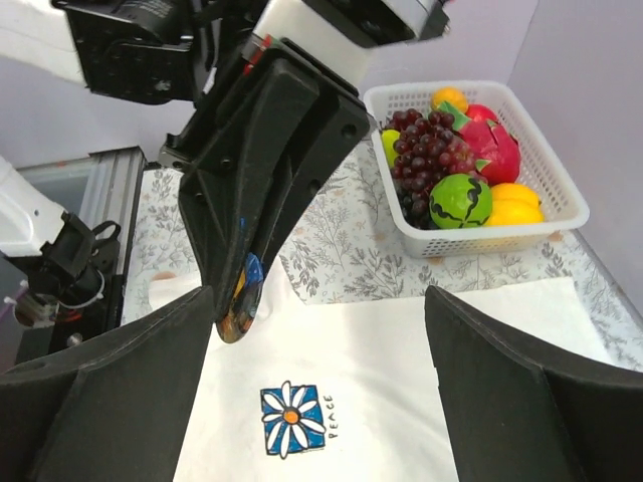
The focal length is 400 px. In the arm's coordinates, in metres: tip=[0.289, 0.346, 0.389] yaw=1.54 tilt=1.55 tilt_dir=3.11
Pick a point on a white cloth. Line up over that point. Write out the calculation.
White cloth: pixel (363, 353)
Spot straight below the gripper: (320, 470)
Error right in the picture ≈ 0.054 m
Error up in the picture ≈ 0.134 m
Picture right, in the arm's axes = (cos(yaw), sin(yaw)) = (cos(1.54), sin(1.54)) = (0.031, 1.000)
Picture up, in the arm's axes = (-sin(yaw), cos(yaw)) = (-1.000, 0.031)
Move = error right × picture right + error up × picture up = 0.054 × (0.031, 1.000) + 0.134 × (-1.000, 0.031) = (-0.132, 0.058) m
New position = tip + move = (0.289, 0.346) + (-0.132, 0.058) = (0.157, 0.404) m
Distance to move = √((-0.132)² + 0.058²) = 0.144 m
Already lined up (within 0.02 m)? 0.144 ≥ 0.02, so no
